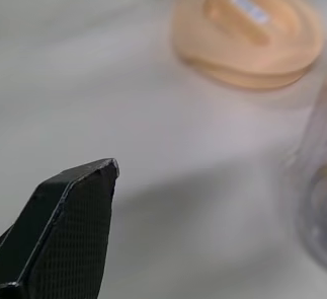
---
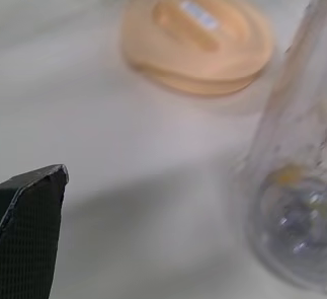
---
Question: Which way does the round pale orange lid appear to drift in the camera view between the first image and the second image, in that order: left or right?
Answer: Left.

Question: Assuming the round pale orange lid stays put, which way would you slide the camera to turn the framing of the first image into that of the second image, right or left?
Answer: Right.

